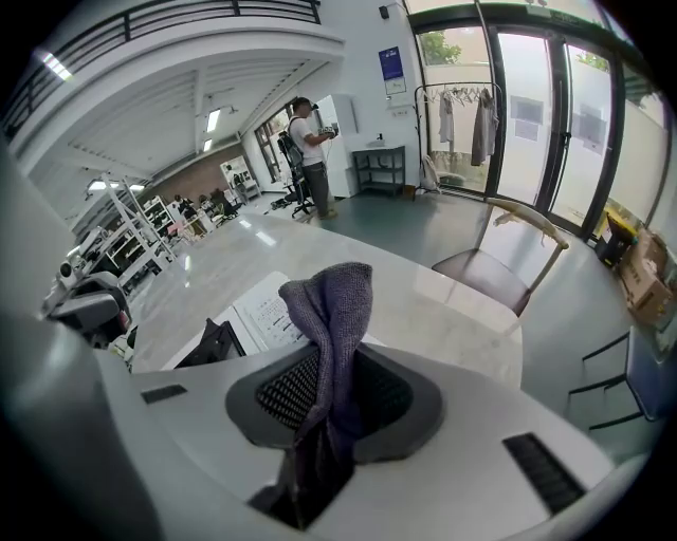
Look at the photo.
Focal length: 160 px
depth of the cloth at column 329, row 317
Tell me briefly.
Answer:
Maybe 9.0 cm.
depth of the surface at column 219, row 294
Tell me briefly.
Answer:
Roughly 32.9 cm.
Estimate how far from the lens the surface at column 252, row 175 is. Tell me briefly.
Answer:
529.1 cm, roughly.
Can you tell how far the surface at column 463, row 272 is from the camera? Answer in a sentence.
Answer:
I'd estimate 58.3 cm.
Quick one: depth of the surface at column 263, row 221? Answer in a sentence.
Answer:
It's about 62.5 cm away.
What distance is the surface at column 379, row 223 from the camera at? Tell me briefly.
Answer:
Looks like 182.9 cm.
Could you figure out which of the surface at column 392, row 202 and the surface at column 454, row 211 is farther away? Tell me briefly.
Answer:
the surface at column 392, row 202
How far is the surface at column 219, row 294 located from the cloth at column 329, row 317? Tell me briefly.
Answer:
Somewhere around 36.8 cm.
